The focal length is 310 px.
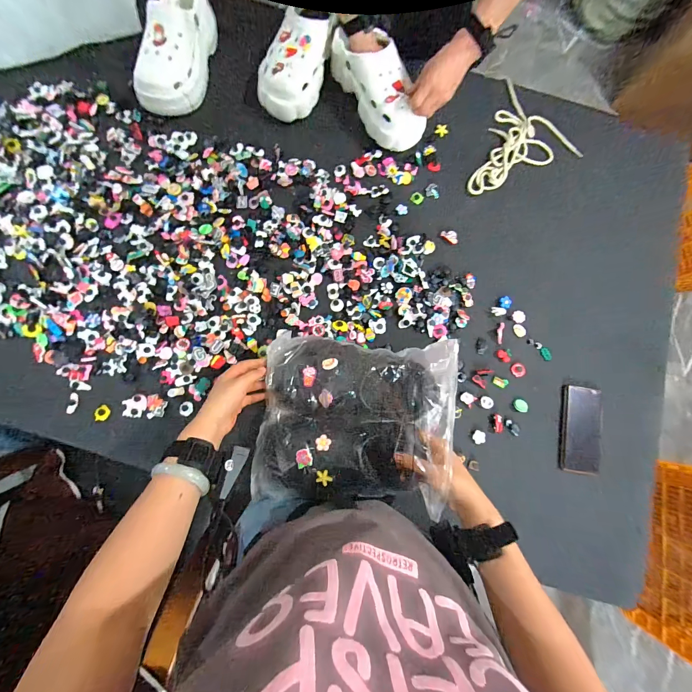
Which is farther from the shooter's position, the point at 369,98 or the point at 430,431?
the point at 369,98

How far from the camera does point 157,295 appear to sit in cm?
57.6

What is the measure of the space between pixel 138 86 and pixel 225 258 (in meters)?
0.353

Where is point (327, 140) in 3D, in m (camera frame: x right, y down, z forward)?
(-0.039, -0.429, 0.654)

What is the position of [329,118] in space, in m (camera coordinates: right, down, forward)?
(-0.036, -0.477, 0.660)

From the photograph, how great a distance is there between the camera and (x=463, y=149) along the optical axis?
2.208ft

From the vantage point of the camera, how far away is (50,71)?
624 millimetres

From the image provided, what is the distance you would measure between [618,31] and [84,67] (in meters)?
2.360

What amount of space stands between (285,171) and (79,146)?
392mm

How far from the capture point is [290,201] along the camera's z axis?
0.628 metres

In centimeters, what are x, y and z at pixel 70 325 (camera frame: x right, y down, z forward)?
(-48.9, -3.7, 55.8)

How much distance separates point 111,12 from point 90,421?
0.765m

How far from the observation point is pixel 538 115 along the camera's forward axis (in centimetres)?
70.8

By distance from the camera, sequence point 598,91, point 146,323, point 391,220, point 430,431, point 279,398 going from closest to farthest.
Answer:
point 430,431, point 279,398, point 146,323, point 391,220, point 598,91

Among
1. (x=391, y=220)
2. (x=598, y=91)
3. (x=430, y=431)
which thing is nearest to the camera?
(x=430, y=431)

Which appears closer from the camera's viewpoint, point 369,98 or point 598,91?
point 369,98

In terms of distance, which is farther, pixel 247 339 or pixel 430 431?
pixel 247 339

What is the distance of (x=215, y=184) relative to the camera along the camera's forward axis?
0.610 m

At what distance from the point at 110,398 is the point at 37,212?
36.6 centimetres

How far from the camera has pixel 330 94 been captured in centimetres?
66.9

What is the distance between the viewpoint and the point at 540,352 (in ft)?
2.023

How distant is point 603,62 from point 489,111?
5.562 feet

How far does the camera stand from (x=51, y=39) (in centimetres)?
58.5
